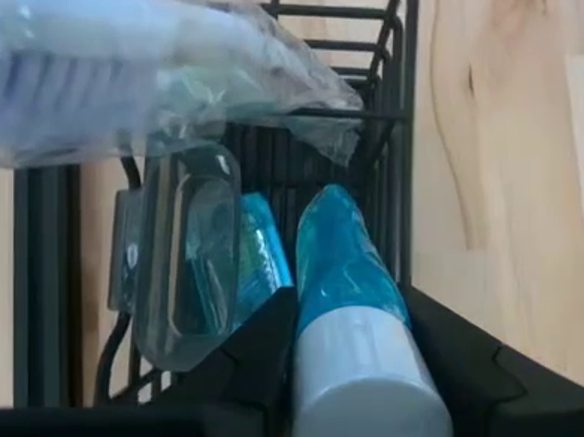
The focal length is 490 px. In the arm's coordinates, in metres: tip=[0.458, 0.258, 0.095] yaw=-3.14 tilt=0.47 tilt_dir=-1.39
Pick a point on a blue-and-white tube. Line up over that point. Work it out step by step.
Blue-and-white tube: at (348, 333)
Going straight down, the gripper lands at: (348, 299)
Offset right in the picture ≈ 0.001 m
Offset up in the picture ≈ -0.003 m
Picture right, in the arm's axes = (cos(yaw), sin(yaw)) = (cos(-3.14), sin(-3.14)) = (-1.000, -0.002)
Picture up, in the arm's axes = (-sin(yaw), cos(yaw)) = (0.002, -1.000)
Move = offset right × picture right + offset up × picture up = 0.001 × (-1.000, -0.002) + (-0.003) × (0.002, -1.000) = (-0.001, 0.003) m
Target = tip + move = (0.458, 0.258) + (-0.001, 0.003) = (0.457, 0.261) m
Distance to move = √((-0.001)² + 0.003²) = 0.003 m
Lined up to begin with (within 0.02 m)? 0.003 < 0.02, so yes
